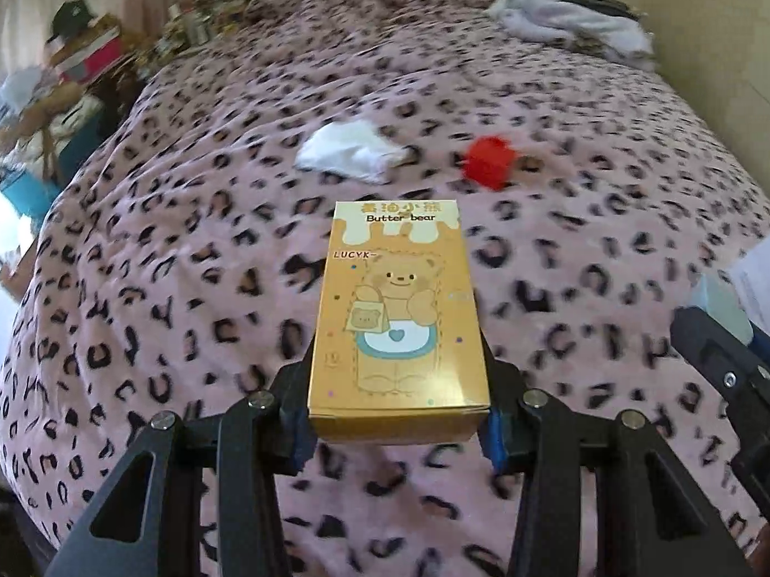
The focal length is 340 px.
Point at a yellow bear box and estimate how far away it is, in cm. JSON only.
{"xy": [397, 351], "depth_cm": 8.5}
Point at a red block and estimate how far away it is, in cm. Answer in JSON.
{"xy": [489, 156], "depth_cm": 36.5}
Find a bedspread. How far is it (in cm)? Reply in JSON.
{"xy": [181, 258], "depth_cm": 32.2}
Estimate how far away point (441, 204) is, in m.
0.122
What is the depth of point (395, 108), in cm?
46.7
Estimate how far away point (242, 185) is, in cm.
38.8
